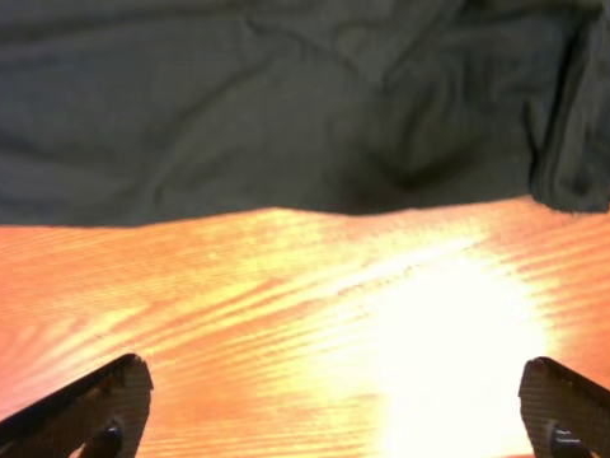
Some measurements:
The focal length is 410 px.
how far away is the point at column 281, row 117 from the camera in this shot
26.6 centimetres.
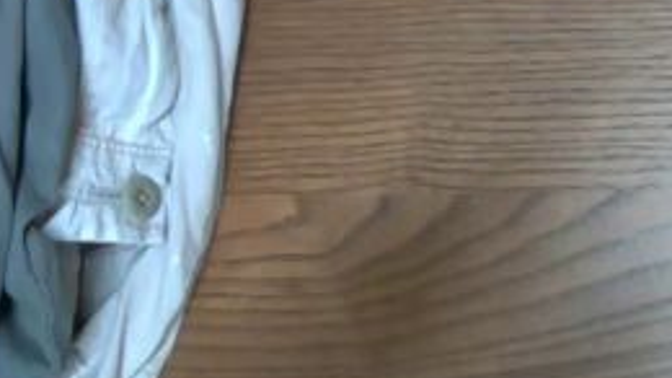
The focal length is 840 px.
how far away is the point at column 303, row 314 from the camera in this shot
35.4 centimetres.
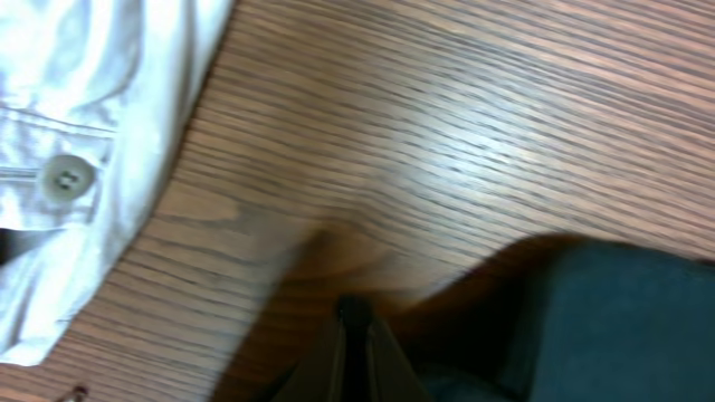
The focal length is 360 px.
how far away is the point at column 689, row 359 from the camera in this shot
15.3 centimetres.
